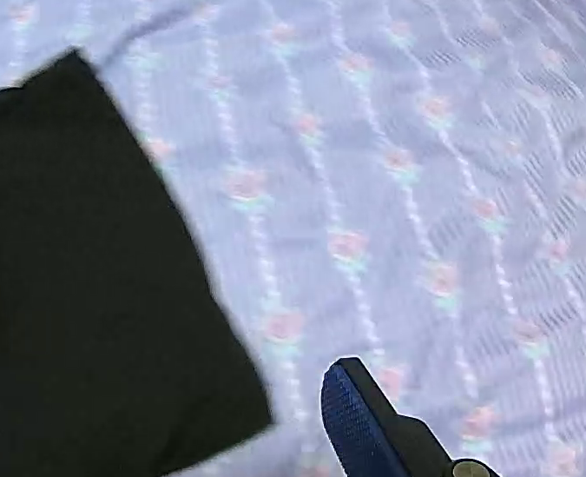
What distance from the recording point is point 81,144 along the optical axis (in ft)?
0.995

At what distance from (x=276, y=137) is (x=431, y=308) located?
14.3 cm

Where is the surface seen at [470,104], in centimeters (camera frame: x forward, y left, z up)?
(38.3, -13.9, 9.7)

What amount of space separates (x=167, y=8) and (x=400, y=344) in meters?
0.297

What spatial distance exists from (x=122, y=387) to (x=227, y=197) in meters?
0.129

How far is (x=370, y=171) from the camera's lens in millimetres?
340

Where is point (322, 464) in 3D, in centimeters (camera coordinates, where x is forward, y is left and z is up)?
(25.6, -2.0, -11.3)

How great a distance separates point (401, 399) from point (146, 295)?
0.147 meters

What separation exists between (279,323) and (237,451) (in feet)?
0.235

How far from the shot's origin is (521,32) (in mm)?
442

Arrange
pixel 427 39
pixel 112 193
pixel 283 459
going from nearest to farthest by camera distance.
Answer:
pixel 283 459 < pixel 112 193 < pixel 427 39

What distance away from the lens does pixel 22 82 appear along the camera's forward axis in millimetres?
315

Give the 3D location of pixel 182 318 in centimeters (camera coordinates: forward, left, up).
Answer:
(26.3, 5.4, -4.0)

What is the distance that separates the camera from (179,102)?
34.1cm

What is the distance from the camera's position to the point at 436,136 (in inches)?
14.26

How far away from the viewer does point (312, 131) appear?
1.139 feet

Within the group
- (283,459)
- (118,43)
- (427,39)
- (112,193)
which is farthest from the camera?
(427,39)

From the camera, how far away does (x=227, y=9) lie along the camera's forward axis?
15.40 inches

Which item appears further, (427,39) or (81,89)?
(427,39)

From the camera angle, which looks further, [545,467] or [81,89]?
[81,89]

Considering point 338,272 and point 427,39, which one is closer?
point 338,272

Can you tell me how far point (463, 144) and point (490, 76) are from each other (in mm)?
84

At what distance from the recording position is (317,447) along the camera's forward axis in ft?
0.853
